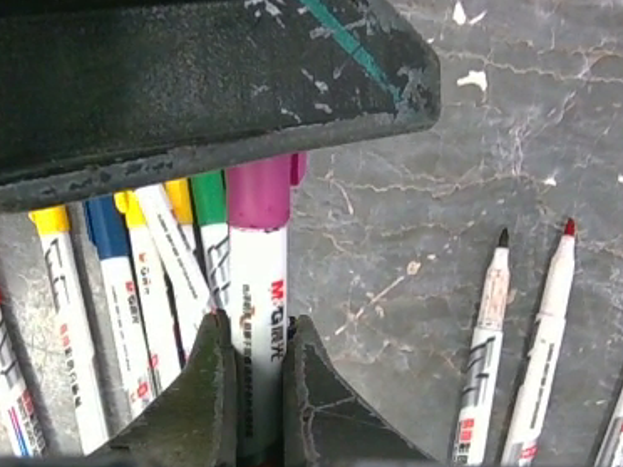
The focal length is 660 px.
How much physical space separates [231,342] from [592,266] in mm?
168

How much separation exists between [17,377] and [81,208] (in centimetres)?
6.4

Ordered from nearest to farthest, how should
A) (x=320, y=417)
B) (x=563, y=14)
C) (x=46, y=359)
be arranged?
1. (x=320, y=417)
2. (x=46, y=359)
3. (x=563, y=14)

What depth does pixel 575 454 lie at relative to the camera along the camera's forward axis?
0.237 meters

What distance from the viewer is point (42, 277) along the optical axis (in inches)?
9.06

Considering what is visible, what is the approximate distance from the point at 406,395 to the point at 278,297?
0.435 feet

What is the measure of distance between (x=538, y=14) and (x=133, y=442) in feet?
0.743

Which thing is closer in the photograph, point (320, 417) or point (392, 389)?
point (320, 417)

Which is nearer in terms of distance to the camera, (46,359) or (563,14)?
(46,359)

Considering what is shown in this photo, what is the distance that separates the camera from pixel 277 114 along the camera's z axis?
9.4cm

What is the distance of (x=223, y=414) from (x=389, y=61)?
0.058m

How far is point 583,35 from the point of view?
0.248 metres

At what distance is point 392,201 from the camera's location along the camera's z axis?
0.240 metres

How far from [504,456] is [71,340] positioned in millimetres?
156

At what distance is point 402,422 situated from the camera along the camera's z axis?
23.4 centimetres

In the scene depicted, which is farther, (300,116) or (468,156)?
(468,156)

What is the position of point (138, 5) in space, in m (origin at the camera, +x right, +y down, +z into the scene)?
(-0.022, -0.028, 0.081)

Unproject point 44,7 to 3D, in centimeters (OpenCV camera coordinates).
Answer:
(-3.1, -2.6, 7.4)

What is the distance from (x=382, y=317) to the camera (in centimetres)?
23.6

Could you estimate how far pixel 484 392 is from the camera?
0.748ft

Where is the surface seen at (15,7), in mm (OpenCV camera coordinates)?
(-33, -25, 71)

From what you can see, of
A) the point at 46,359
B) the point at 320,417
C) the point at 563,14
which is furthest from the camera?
the point at 563,14

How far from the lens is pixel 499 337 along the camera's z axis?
9.04 inches
